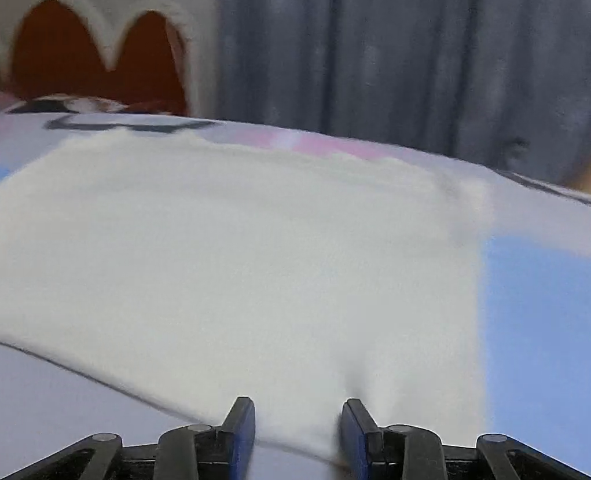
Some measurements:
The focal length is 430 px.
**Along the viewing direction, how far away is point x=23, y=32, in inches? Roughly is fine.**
58 inches from the camera.

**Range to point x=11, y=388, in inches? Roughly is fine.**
Somewhere near 6 inches.

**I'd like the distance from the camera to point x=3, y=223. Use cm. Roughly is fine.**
Around 26 centimetres.

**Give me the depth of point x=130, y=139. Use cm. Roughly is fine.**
Somewhere near 40 centimetres.

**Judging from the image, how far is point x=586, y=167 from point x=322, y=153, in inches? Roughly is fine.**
~40 inches

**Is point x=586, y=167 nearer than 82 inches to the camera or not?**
yes

